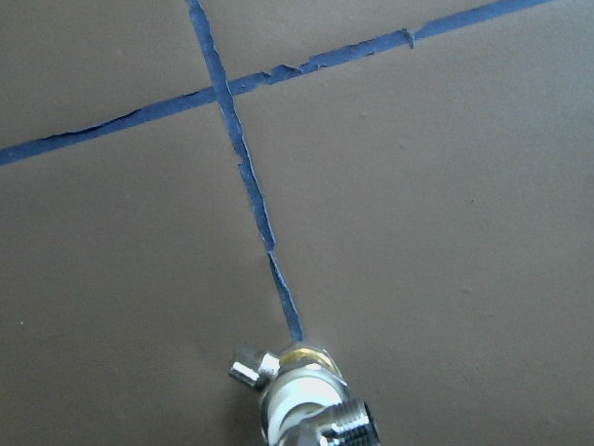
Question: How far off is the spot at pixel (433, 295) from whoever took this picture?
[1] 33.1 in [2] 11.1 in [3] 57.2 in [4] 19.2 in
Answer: [2] 11.1 in

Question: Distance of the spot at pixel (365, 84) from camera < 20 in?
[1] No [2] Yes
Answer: [2] Yes

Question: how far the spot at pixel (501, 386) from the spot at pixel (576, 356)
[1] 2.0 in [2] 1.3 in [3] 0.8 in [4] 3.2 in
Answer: [1] 2.0 in

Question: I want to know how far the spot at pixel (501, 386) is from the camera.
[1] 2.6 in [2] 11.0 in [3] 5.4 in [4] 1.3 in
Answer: [2] 11.0 in

